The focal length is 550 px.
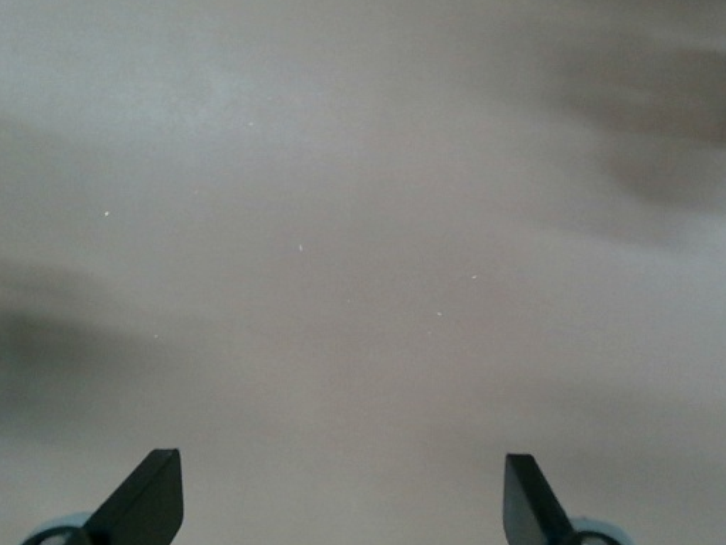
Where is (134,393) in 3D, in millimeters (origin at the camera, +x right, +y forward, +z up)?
(-263, 642, -140)

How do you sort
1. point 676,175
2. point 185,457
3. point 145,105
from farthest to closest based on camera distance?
point 185,457 > point 145,105 > point 676,175

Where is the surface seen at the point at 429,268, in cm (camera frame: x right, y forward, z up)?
(7.3, 59.6, 0.4)

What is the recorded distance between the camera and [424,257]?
1.953 ft

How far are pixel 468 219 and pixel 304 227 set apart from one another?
0.177m

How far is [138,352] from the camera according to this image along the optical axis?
25.03 inches

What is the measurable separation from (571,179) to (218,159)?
1.250 feet

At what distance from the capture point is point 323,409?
2.049 ft

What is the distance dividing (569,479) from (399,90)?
468 millimetres

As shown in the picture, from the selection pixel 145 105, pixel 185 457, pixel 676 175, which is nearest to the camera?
pixel 676 175

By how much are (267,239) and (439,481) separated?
13.20 inches

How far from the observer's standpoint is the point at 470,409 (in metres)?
0.610

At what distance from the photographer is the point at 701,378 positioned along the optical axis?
1.915 ft

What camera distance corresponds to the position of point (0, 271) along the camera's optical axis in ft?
2.096

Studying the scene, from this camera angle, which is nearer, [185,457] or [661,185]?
[661,185]

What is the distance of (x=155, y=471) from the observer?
0.138 meters

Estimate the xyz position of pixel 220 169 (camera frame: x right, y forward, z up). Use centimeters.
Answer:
(-15.4, 60.4, 11.2)

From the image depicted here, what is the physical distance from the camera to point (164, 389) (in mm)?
638

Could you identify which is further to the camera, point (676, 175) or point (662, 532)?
point (662, 532)

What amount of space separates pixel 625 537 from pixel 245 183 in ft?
1.911

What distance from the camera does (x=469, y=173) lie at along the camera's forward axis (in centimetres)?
58.2

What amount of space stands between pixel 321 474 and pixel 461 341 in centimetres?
22.2
